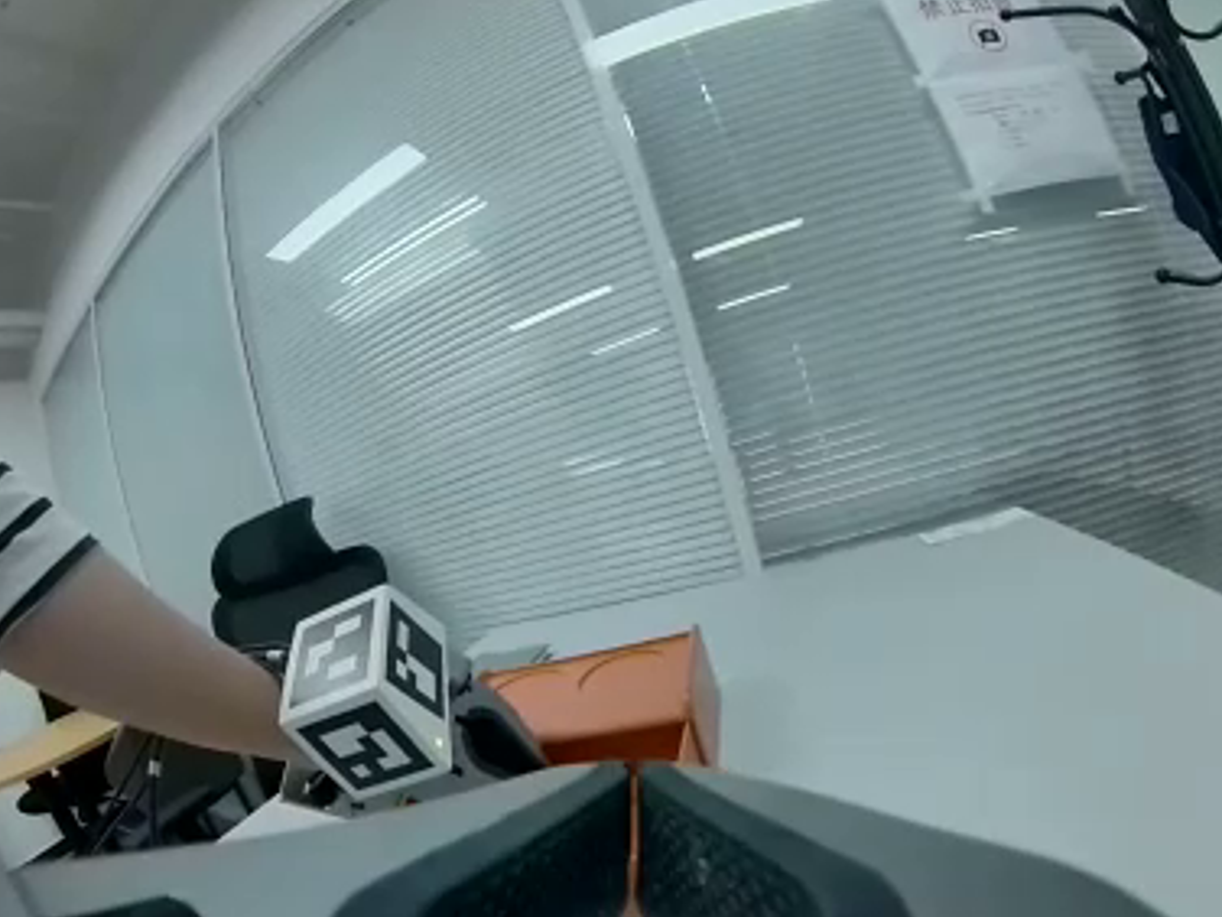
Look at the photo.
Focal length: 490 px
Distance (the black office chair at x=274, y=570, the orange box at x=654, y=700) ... 100.0 centimetres.
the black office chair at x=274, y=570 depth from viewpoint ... 95.8 centimetres.
